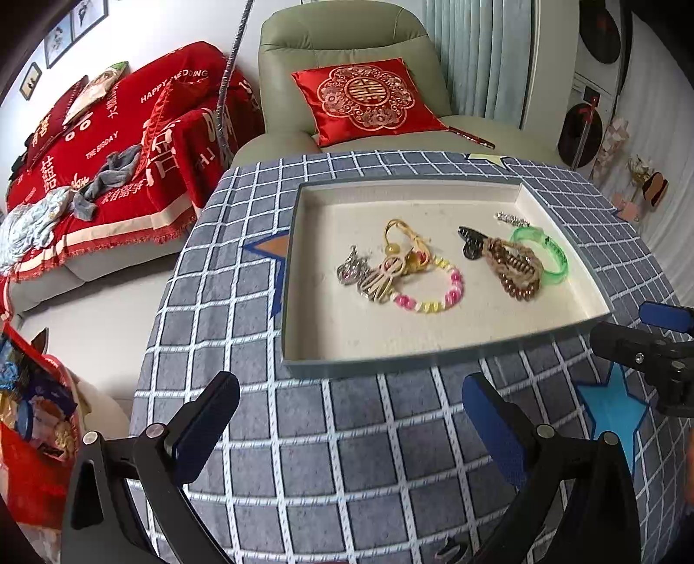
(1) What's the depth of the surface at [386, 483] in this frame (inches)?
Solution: Roughly 5.4 in.
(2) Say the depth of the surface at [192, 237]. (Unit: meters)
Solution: 0.287 m from the camera.
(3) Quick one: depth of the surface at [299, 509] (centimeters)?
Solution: Somewhere near 12.9 cm.
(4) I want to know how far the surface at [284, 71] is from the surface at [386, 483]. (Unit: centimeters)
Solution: approx 115.2 cm
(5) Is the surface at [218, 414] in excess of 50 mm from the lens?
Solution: yes
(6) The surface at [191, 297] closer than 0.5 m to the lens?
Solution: yes
